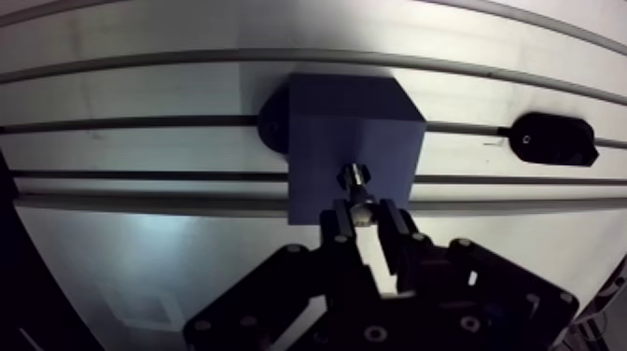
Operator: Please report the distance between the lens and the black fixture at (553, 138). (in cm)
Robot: 25.0 cm
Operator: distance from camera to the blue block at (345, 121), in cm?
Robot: 18.4 cm
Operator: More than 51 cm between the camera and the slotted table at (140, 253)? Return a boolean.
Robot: False
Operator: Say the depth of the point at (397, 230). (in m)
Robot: 0.145 m
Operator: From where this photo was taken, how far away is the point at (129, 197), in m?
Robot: 0.296 m
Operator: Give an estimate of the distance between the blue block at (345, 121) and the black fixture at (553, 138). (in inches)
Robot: 8.1 in
